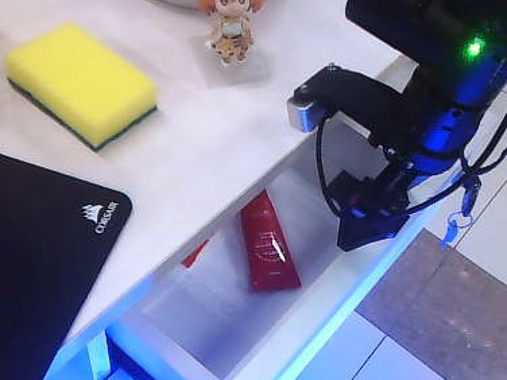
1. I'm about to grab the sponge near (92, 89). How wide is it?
Approximately 7.2 centimetres.
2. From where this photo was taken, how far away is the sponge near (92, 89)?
That's 47.2 centimetres.
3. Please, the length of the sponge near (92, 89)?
Roughly 10.3 centimetres.
